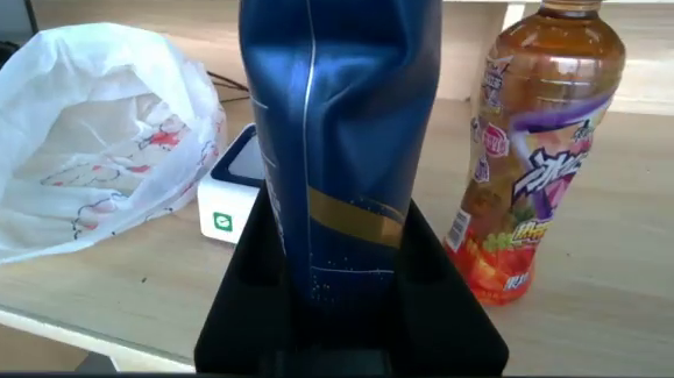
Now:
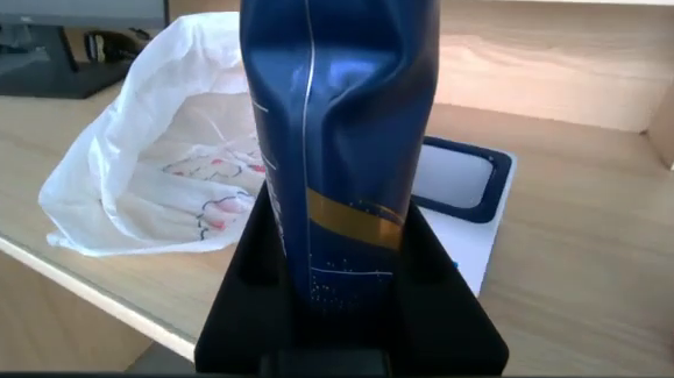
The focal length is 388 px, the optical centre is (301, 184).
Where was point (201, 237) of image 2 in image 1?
[74, 238]
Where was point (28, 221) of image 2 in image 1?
out of view
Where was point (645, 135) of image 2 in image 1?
[468, 102]
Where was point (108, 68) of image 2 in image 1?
out of view
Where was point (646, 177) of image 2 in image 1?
[460, 137]
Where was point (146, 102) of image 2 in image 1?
[13, 120]
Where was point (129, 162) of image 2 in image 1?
[0, 180]
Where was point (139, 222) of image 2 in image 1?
[12, 234]
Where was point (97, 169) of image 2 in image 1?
out of view
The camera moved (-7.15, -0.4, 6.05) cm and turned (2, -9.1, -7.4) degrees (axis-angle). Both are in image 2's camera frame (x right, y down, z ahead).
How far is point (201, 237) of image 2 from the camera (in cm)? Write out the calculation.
Same point in image 1: (74, 238)
Lens distortion: small
With the camera's turn undone = (74, 238) rotated by (-2, 9.1, 7.4) degrees = (144, 223)
Disparity in x = 144 - 201 = -57 px
Pixels from centre = 144 - 301 = -157 px
Depth = (focal length · move right - pixels from centre · move ahead) / disparity = (388 · (-7.15) - (-157) · 6.05) / (-57) = (-2774.2 - (-949.85)) / (-57) = -1824.35 / (-57) = 32.0 cm
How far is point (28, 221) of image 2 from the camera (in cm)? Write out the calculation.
Same point in image 1: out of view, so can't triangulate
Depth by eye ≈ 35.7 cm
